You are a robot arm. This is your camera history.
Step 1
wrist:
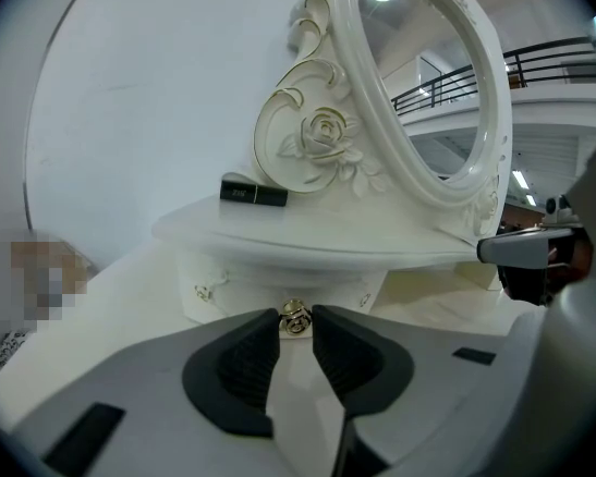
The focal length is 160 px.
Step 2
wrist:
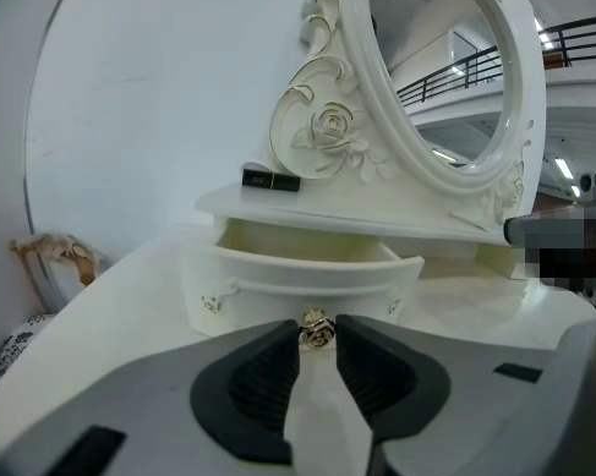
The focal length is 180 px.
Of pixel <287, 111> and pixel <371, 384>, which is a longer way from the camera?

pixel <287, 111>

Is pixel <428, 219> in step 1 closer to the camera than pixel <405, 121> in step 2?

nope

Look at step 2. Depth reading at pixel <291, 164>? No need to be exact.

9 inches

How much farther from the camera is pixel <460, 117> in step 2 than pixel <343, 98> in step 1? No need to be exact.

83 inches

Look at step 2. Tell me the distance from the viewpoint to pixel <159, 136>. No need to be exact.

10 inches

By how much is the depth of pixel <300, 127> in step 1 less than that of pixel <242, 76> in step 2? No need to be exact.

2 inches

